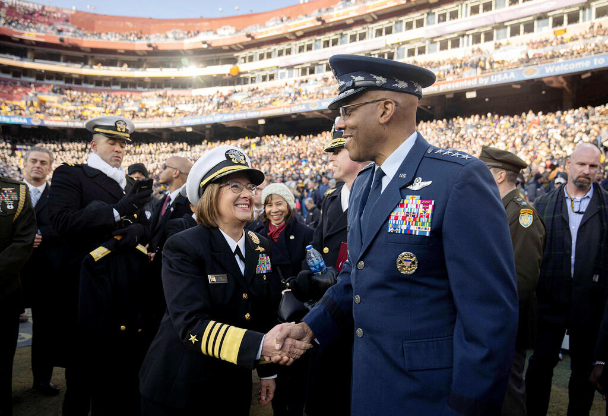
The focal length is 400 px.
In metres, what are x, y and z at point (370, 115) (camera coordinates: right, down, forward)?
(0.30, -0.42, 1.81)

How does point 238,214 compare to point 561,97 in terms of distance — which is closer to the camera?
point 238,214

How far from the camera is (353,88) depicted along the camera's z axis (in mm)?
1826

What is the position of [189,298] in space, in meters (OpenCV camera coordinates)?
(-0.60, 0.48, 2.09)

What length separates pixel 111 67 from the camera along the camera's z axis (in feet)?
140

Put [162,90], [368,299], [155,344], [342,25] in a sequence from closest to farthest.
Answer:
[368,299], [155,344], [342,25], [162,90]

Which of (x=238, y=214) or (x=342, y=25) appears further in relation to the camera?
(x=342, y=25)

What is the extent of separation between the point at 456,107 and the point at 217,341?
1096 inches

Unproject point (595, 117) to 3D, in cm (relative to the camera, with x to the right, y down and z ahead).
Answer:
(1184, -365, 1611)

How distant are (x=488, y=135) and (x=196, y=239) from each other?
1880cm

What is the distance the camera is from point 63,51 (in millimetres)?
42656

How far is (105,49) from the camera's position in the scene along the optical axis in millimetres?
43031

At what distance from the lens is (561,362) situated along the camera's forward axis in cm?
498

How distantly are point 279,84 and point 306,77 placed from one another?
2946 millimetres

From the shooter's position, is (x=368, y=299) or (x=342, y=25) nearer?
(x=368, y=299)

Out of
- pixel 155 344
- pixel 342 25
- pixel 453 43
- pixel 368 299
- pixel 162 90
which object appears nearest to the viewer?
pixel 368 299

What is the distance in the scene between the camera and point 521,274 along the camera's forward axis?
3012 millimetres

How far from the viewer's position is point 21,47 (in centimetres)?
4169

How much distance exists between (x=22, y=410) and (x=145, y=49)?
4561 cm

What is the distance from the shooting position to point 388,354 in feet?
5.31

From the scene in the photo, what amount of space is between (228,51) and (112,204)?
134ft

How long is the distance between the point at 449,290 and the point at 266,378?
4.47 feet

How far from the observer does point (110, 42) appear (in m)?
42.2
